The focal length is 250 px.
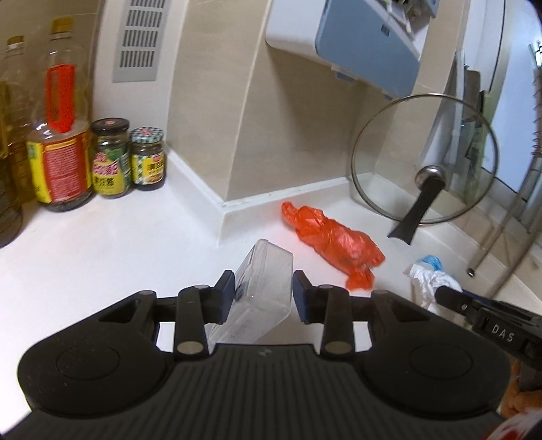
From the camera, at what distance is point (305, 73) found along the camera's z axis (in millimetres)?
286

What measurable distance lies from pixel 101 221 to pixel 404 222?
1.758 ft

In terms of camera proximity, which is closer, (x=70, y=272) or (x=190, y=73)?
(x=70, y=272)

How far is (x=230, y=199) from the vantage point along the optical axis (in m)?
0.335

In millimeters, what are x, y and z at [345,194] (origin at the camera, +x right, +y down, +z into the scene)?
(175, -41, 536)

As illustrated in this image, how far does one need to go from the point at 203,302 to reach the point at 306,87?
0.299 m

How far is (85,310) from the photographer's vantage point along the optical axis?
0.205m

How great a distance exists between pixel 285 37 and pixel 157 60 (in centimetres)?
26.8

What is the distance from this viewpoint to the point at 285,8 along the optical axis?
0.187 metres

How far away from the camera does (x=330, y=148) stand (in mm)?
424

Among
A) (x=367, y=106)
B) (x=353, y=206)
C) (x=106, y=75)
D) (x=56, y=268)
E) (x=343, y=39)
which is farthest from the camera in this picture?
(x=353, y=206)

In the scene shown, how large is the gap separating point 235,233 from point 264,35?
25.9cm

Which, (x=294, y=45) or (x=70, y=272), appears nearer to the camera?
(x=294, y=45)

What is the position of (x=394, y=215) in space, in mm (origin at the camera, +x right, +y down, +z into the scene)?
(312, 7, 554)

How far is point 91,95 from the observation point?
1.012 ft

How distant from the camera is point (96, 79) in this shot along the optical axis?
11.73 inches

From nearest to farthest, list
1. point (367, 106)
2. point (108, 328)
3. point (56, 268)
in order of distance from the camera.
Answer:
point (108, 328), point (56, 268), point (367, 106)

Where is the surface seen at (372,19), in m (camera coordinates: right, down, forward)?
(0.117, -0.210, 0.196)

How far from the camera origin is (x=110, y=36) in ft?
0.884

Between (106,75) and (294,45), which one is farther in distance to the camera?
(106,75)

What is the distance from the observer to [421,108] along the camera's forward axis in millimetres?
494

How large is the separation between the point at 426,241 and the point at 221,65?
556 millimetres

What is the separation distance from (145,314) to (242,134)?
0.246 meters
